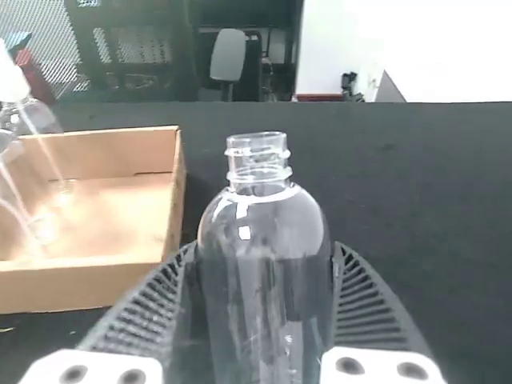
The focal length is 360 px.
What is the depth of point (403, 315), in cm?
9.0
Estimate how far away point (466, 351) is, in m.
0.221
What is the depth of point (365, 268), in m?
0.108
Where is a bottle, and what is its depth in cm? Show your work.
Location: (264, 242)
Endpoints: (198, 257), (330, 257)
Apparent span = 330 - 198 = 132 px
Actual span: about 4.1 cm
Distance = focal length * actual span / apparent span = 360 * 4.1 / 132 = 11.2 cm
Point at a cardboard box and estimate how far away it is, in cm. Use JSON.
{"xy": [118, 227], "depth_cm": 29.9}
